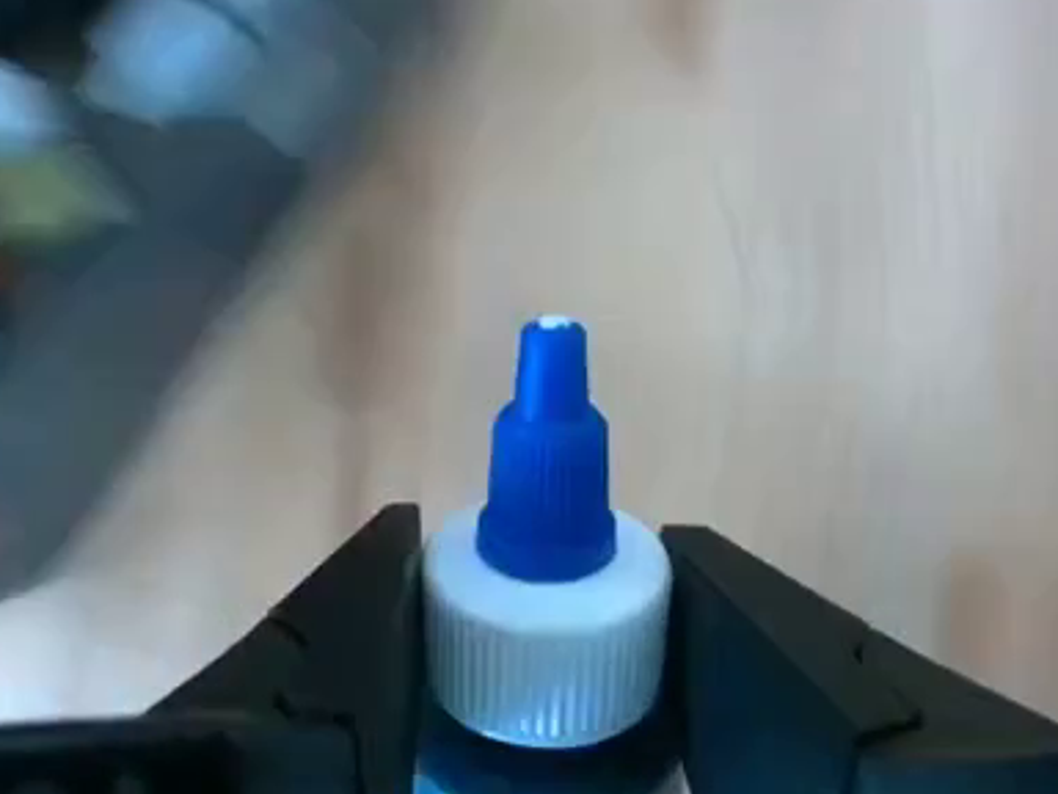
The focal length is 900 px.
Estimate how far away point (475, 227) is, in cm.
15.9
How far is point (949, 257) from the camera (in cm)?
14.1
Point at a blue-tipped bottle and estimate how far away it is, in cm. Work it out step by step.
Position in the image: (549, 765)
Edge pixels: (428, 601), (668, 601)
Apparent span = 668 - 428 = 240 px
Actual span ≈ 2.3 cm
Depth = focal length × actual span / apparent span = 900 × 2.3 / 240 = 8.6 cm
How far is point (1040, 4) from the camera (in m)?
0.139
